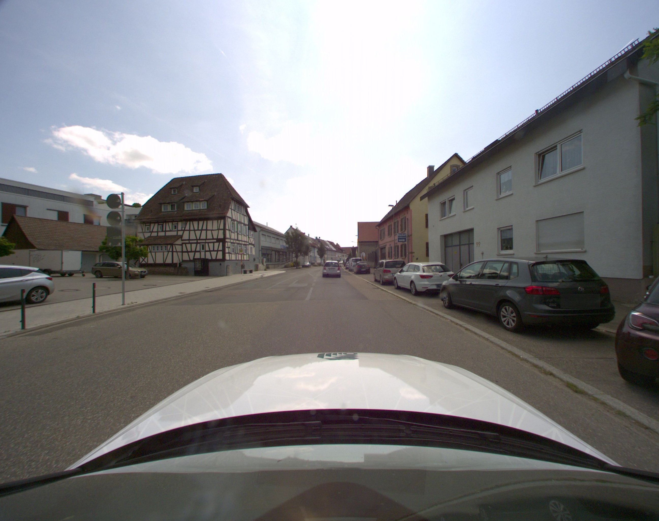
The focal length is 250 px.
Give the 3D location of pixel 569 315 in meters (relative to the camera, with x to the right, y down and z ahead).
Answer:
(4.31, 1.02, 4.51)

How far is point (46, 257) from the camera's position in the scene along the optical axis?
72.4ft

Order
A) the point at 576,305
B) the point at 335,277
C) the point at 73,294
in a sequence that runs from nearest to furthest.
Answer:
the point at 576,305 < the point at 73,294 < the point at 335,277

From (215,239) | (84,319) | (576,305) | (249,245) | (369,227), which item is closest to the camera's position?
(576,305)

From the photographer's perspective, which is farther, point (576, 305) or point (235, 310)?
point (235, 310)

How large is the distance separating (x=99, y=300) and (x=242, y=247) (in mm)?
21994

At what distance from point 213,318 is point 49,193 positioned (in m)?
52.8

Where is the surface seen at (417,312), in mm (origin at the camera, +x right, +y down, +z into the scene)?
(2395, 1534, 7123)

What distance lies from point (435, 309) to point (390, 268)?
26.6 ft

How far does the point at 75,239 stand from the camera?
29689 mm

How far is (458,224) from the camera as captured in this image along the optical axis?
1699 cm

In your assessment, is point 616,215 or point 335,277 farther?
point 335,277

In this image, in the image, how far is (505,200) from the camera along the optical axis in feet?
41.2

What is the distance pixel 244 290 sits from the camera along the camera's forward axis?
537 inches

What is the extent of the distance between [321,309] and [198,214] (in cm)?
2572

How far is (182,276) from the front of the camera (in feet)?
79.1

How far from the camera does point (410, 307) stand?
795 centimetres

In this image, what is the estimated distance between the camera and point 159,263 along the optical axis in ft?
89.7

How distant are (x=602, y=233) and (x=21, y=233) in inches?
1795

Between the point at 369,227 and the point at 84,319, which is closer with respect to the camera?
the point at 84,319

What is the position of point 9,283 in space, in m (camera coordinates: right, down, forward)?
(-11.28, 0.82, 8.56)

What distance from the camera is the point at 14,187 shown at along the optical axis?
114ft

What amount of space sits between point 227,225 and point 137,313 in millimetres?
21144
